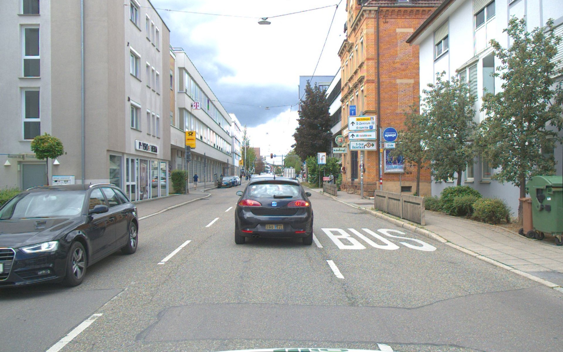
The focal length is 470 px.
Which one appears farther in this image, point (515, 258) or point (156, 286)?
point (515, 258)

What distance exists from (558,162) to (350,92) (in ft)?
79.2

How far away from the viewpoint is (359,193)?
109 ft

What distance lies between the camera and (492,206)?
13.4 meters

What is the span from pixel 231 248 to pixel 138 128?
62.4 feet

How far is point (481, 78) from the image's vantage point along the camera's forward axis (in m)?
16.9

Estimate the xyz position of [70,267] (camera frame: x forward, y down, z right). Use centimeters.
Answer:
(703, 134, -320)

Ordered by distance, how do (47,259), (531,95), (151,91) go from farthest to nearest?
(151,91) → (531,95) → (47,259)

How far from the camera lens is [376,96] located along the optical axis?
3038 cm

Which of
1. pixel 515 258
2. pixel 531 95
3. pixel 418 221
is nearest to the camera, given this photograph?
pixel 515 258

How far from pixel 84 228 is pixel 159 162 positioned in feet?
82.2

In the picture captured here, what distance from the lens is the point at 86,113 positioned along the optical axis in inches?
855

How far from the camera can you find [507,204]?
53.6 ft

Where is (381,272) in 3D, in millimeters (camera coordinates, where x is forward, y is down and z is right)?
(7663, 1530, 1552)

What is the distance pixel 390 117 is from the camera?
99.6ft

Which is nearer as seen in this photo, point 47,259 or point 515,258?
point 47,259

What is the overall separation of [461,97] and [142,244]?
38.6ft

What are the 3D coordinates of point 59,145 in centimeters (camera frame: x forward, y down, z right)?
(1887, -104, -902)

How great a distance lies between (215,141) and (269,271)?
226ft

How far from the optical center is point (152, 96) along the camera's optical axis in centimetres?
2988

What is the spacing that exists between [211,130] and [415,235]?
59.8m

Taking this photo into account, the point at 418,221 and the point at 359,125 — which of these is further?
the point at 359,125

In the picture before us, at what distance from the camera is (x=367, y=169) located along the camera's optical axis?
30.4 meters
